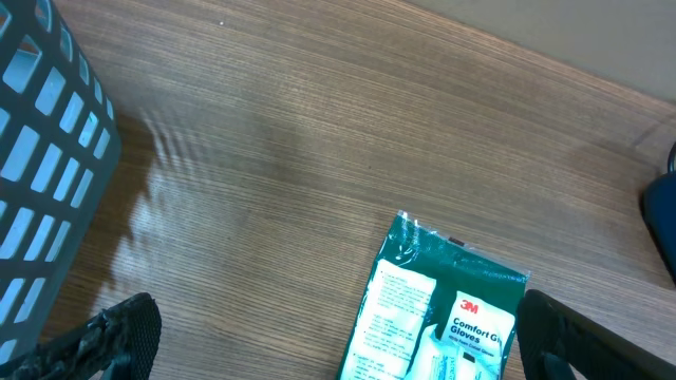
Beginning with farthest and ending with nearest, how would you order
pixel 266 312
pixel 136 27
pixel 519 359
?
pixel 136 27
pixel 519 359
pixel 266 312

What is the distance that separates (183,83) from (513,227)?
34.8 centimetres

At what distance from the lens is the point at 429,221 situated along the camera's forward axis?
0.324m

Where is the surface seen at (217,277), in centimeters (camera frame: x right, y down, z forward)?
(-9.9, 7.0, 27.9)

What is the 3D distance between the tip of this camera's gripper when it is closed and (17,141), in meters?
0.172

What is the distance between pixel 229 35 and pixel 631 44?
1.420 ft

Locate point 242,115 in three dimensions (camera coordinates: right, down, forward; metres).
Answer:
(-0.091, -0.071, 0.322)

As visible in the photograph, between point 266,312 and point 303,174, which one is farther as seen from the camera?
point 303,174

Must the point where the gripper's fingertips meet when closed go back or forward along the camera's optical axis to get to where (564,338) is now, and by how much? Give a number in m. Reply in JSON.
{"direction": "back", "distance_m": 0.020}

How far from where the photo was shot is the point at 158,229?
281mm

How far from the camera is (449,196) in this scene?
335 mm

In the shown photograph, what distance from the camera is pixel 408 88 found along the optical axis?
362 millimetres

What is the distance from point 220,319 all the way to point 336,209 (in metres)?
0.131

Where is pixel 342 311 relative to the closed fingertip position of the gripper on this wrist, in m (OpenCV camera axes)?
(0.004, 0.068, 0.192)

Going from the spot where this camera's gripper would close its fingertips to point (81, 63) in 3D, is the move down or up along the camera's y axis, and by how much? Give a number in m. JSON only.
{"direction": "up", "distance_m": 0.109}

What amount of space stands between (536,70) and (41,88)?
0.453 meters

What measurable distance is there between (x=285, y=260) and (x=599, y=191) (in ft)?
1.117

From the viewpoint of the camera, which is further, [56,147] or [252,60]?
[252,60]

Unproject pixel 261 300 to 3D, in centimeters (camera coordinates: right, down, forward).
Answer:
(-6.3, 8.9, 27.9)

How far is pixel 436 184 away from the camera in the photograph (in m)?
0.336

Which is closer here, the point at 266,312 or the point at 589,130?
the point at 266,312

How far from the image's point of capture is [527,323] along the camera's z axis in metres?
0.088

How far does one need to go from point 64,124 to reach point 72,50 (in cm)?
4.1

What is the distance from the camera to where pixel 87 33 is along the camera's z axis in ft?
1.047

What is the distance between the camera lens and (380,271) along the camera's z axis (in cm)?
29.2

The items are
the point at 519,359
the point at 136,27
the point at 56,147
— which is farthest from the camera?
the point at 136,27

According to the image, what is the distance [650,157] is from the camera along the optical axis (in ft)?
1.287
